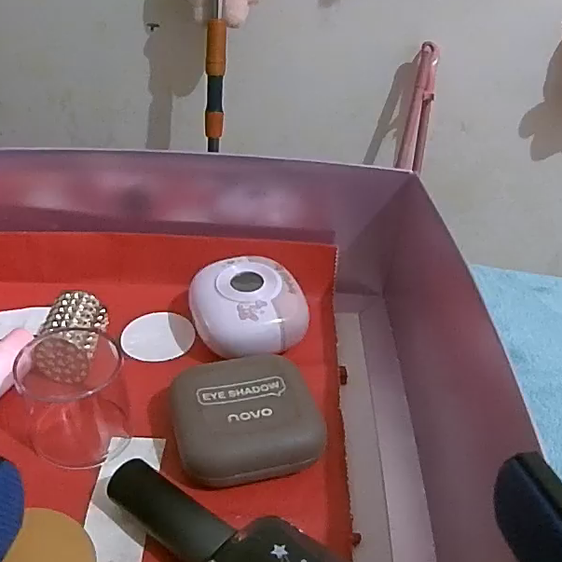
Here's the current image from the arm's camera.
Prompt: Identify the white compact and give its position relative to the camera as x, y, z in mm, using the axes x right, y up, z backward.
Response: (-4, -4, -223)

